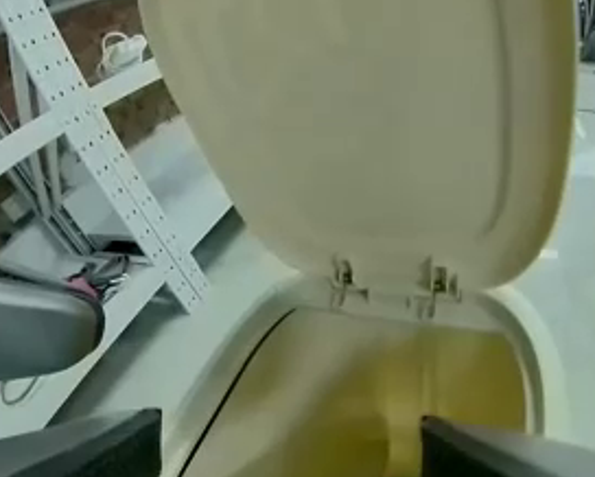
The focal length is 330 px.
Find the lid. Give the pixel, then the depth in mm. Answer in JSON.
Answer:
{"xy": [366, 38], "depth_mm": 132}

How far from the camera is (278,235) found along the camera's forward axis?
0.226m

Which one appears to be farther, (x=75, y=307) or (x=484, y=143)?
(x=484, y=143)

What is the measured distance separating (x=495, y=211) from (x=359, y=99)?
91 millimetres

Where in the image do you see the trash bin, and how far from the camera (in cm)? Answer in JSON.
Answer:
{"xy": [237, 462], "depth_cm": 20.3}

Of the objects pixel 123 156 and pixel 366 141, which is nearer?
pixel 366 141

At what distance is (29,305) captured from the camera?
0.077m

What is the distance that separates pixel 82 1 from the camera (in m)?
0.996

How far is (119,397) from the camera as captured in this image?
691 millimetres

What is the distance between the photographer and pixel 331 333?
9.81 inches

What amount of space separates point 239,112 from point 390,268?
13.4 centimetres

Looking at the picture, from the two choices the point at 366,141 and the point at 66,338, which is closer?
the point at 66,338

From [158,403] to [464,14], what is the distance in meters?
0.809

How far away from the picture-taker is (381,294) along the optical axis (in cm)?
22.5

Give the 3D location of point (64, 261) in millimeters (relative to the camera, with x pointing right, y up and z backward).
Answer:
(-841, -73, -1035)

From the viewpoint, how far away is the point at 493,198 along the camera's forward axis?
15.6 cm

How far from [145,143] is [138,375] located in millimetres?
1053

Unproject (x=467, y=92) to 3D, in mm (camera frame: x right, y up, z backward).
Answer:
(74, 64, -131)

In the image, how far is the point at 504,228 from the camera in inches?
6.44
